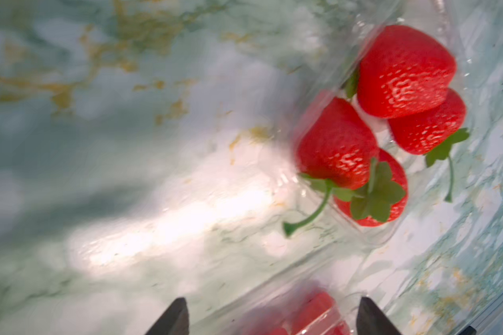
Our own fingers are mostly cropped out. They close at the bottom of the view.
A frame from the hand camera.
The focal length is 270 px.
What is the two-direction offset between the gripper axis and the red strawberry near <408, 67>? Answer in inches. 2.5 inches right and 2.7 inches up
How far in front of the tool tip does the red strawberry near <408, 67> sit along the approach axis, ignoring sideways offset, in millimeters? 63 millimeters
